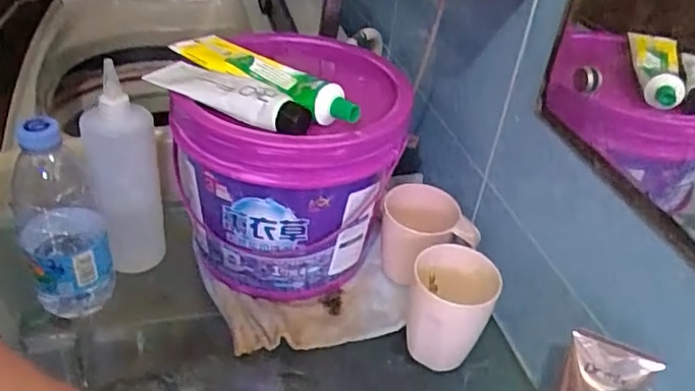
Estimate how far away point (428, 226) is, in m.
0.61
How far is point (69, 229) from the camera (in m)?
0.51
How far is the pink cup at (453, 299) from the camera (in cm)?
56.8
